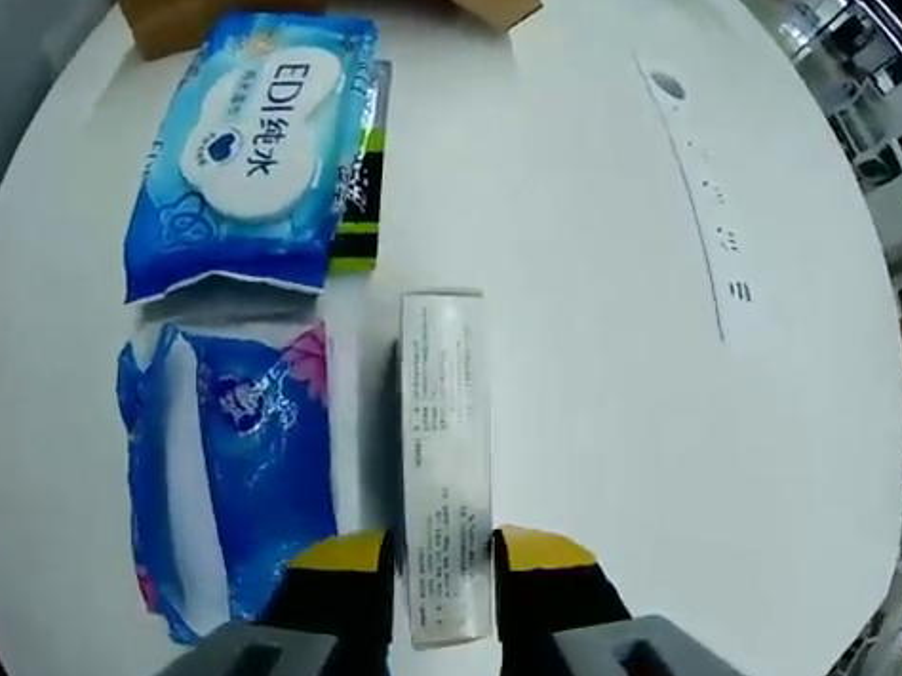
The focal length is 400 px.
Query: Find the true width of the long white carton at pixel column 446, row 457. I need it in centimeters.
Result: Around 2.7 centimeters, I'd say.
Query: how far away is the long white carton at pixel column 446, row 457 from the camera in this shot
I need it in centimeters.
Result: About 11.9 centimeters.
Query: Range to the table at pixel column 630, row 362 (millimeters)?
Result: Estimated at 205 millimeters.
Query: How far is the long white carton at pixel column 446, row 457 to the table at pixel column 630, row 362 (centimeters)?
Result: Approximately 13.7 centimeters.
